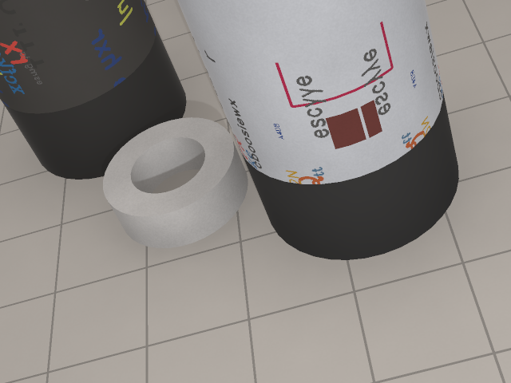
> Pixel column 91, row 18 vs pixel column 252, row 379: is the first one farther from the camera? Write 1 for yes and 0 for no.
1
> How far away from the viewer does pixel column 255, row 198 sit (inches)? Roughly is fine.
About 15 inches from the camera.
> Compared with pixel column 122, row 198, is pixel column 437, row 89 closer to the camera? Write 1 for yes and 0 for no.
1
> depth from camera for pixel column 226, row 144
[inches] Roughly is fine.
Depth: 15 inches.
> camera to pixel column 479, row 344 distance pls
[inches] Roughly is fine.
Close to 12 inches.
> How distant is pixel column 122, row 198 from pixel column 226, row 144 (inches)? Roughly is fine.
Around 2 inches.
